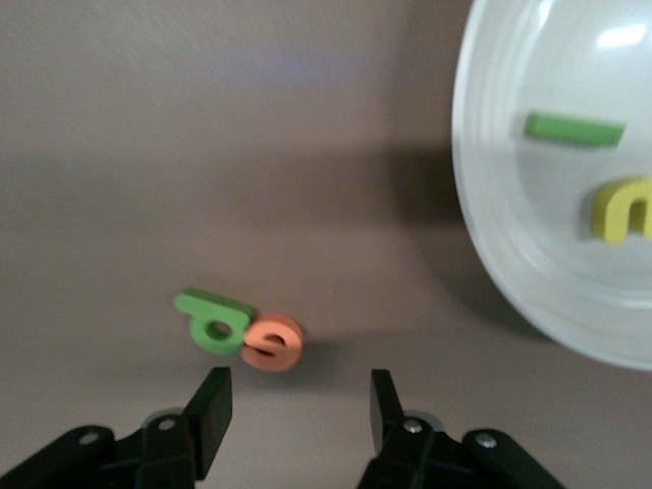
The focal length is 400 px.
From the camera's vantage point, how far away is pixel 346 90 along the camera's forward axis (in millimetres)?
143

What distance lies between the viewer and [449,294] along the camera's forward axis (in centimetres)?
16.9

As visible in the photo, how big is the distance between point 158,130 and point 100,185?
3.4 centimetres

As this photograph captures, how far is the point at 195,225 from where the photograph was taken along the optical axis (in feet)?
0.53

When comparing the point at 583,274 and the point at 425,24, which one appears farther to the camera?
the point at 583,274

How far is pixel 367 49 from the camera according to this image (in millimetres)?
138

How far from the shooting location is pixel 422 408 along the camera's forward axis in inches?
7.48

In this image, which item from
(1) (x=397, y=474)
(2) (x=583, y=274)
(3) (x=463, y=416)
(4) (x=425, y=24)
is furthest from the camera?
(3) (x=463, y=416)

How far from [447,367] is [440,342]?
1.4 centimetres

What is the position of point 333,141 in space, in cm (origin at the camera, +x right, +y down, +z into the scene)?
(0.2, -4.0, 14.9)

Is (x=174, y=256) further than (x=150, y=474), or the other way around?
(x=174, y=256)

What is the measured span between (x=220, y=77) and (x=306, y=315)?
0.10 meters

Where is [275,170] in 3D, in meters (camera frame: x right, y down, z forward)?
(-0.021, -0.029, 0.153)

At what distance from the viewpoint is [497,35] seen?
4.87 inches

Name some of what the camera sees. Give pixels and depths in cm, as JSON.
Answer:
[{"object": "beige plate", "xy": [509, 255], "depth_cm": 14.6}]

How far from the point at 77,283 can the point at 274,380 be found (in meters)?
0.10

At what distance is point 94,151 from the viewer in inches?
5.98

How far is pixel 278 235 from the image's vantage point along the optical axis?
0.16 m
